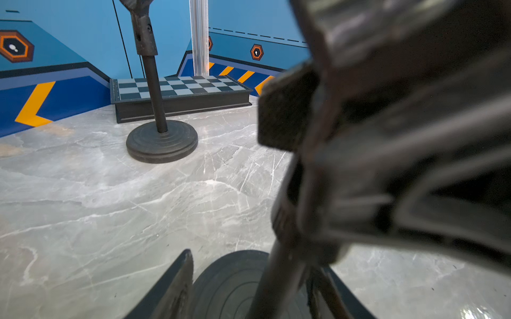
Q1. Up or down from the gripper's aim in the wrist cam: how far to the dark pole near 149,62?
A1. 85 millimeters up

Q2. Guess how far the dark pole near 149,62 is from the lens.
A2. roughly 248 millimeters

Q3. How much do the fingers need to go left or right to get in line with the dark pole near 149,62?
A3. 139 millimeters to the left

